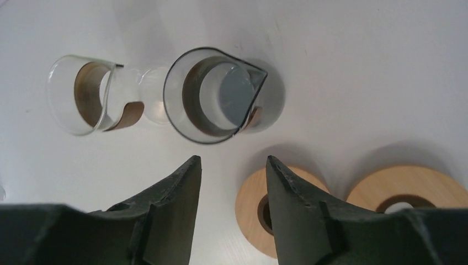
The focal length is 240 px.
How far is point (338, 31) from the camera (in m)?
0.26
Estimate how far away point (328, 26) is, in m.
0.26
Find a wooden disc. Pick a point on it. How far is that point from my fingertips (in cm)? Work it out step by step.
Where the fingertips would meet: pixel (233, 159), depth ~ 14.9 cm
Wooden disc: pixel (416, 184), depth ~ 23.2 cm
Ahead = object depth - fingertip depth = 23.2 - 14.9 = 8.3 cm
Right of the fingertips ~ 18.0 cm
Down from the fingertips ~ 3.4 cm
Straight-line distance = sqrt(ahead**2 + right**2 + down**2) = sqrt(8.3**2 + 18.0**2 + 3.4**2) = 20.1 cm
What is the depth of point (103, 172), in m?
0.39
